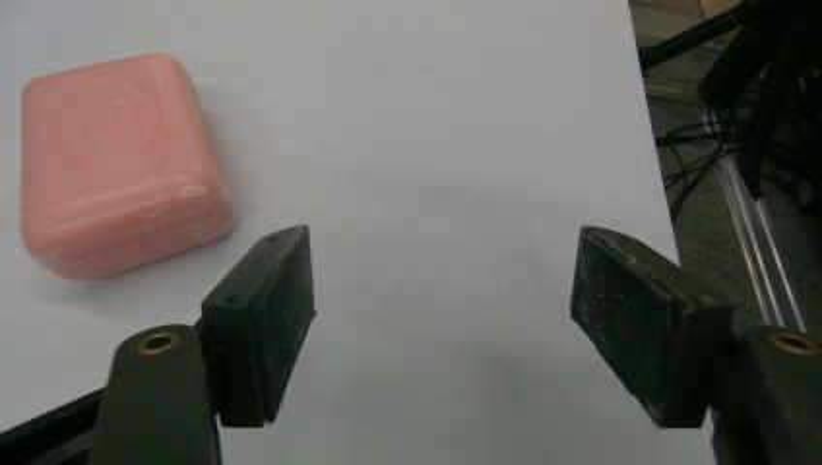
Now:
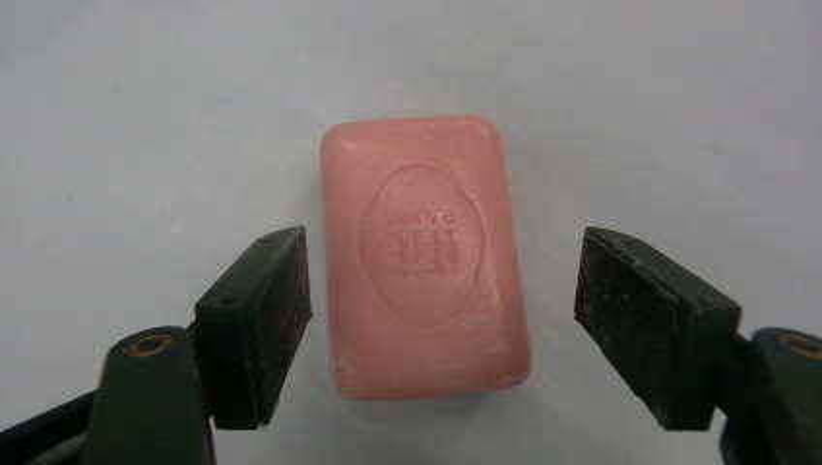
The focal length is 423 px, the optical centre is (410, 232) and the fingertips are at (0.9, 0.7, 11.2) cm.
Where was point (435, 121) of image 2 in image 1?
[121, 59]
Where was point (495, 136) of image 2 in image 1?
[174, 60]
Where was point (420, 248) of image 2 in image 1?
[102, 125]
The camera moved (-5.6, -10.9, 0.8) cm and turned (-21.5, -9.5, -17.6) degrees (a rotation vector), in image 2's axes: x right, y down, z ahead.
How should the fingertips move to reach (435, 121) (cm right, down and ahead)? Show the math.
In image 1: (121, 59)
Lens distortion: small
Corrected for the turn = (121, 59) rotated by (21.5, 9.5, 17.6) degrees = (247, -235)
Disparity in y = -235 - 121 = -356 px
Pixels from centre = -235 - 232 = -467 px
Depth = (focal length · move down - pixels from centre · move ahead) / disparity = (423 · (-10.9) - (-467) · 0.8) / (-356) = (-4610.7 - (-373.6)) / (-356) = -4237.1 / (-356) = 11.9 cm
Right of the camera = (x - centre x) · depth / focal length = (435 - 410) · 11.9 / 423 = 0.7 cm
Down from the camera = (y - centre y) · depth / focal length = (121 - 232) · 11.9 / 423 = -3.1 cm
From the fingertips = (right, down, depth) - fingertips = (0.7, -3.1, 11.9) - (0.9, 0.7, 11.2) = (-0.2, -3.8, 0.7) cm
Between the fingers? no
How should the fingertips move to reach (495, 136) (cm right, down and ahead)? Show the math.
In image 1: (174, 60)
Lens distortion: small
Corrected for the turn = (174, 60) rotated by (21.5, 9.5, 17.6) degrees = (305, -220)
Disparity in y = -220 - 136 = -356 px
Pixels from centre = -220 - 232 = -452 px
Depth = (focal length · move down - pixels from centre · move ahead) / disparity = (423 · (-10.9) - (-452) · 0.8) / (-356) = (-4610.7 - (-361.6)) / (-356) = -4249.1 / (-356) = 11.9 cm
Right of the camera = (x - centre x) · depth / focal length = (495 - 410) · 11.9 / 423 = 2.4 cm
Down from the camera = (y - centre y) · depth / focal length = (136 - 232) · 11.9 / 423 = -2.7 cm
From the fingertips = (right, down, depth) - fingertips = (2.4, -2.7, 11.9) - (0.9, 0.7, 11.2) = (1.5, -3.4, 0.7) cm
Between the fingers? no
